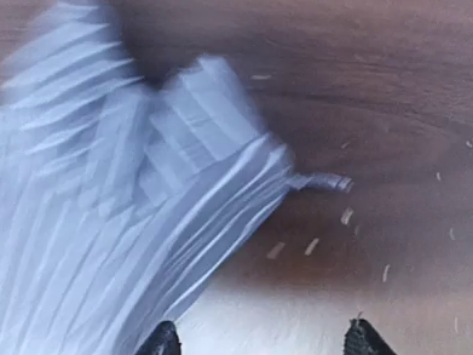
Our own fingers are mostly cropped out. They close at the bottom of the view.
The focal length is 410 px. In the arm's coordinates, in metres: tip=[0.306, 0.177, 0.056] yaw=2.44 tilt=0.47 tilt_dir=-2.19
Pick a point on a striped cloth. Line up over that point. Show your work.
Striped cloth: at (96, 193)
Where the gripper would land: (267, 276)
Gap right in the picture ~ -0.066 m
Gap up in the picture ~ 0.031 m
Picture right, in the arm's axes = (cos(yaw), sin(yaw)) = (cos(2.44), sin(2.44)) = (-0.764, 0.645)
Picture up, in the arm's axes = (-sin(yaw), cos(yaw)) = (-0.645, -0.764)
Move = gap right * picture right + gap up * picture up = -0.066 * (-0.764, 0.645) + 0.031 * (-0.645, -0.764) = (0.030, -0.066) m
New position = tip + move = (0.306, 0.177) + (0.030, -0.066) = (0.336, 0.111) m
Distance to move = sqrt(0.030**2 + (-0.066)**2) = 0.072 m
Lined up already (within 0.02 m)? 0.072 >= 0.02, so no
